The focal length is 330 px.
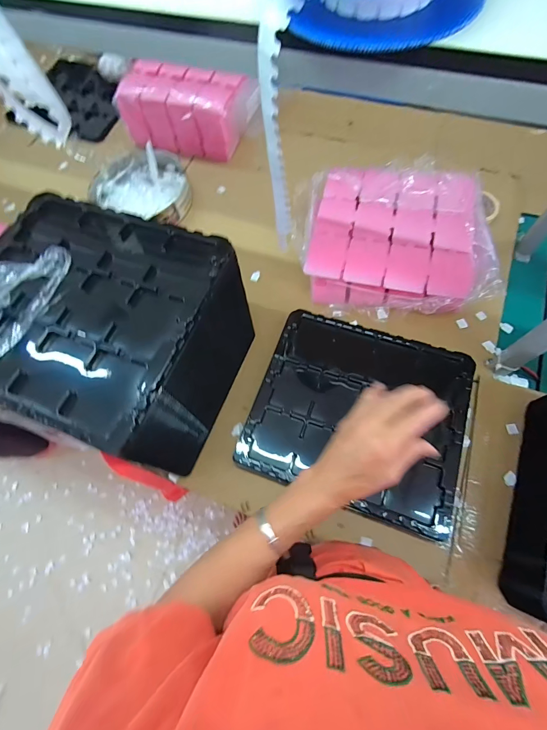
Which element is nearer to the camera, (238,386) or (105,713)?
(105,713)

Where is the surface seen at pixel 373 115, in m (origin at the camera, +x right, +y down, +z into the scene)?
(0.289, -0.717, 0.944)

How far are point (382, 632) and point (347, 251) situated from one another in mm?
622

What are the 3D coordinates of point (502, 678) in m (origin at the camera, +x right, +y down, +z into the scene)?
(0.137, 0.188, 0.196)

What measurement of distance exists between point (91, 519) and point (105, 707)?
142.7cm

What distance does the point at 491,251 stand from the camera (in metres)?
0.649

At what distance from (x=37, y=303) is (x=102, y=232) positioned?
148 mm

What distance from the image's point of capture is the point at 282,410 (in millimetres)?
626

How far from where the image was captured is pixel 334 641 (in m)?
0.203

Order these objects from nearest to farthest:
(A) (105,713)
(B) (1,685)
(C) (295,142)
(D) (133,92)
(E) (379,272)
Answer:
1. (A) (105,713)
2. (E) (379,272)
3. (D) (133,92)
4. (C) (295,142)
5. (B) (1,685)

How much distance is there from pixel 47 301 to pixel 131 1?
381mm

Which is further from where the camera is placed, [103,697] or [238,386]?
[238,386]

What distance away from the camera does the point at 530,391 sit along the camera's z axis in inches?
24.66

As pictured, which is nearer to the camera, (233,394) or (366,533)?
(366,533)

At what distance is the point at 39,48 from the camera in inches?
47.58

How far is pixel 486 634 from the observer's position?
0.226 meters

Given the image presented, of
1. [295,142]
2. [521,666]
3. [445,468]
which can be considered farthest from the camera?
[295,142]

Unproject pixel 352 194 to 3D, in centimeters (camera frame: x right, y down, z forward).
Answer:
(17.6, -37.8, 72.8)

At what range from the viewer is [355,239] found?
2.246ft

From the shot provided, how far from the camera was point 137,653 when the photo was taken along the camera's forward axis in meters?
0.229

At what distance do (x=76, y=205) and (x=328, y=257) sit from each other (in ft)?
1.510

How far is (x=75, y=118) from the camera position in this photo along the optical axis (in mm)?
1093

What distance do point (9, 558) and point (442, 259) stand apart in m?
1.856
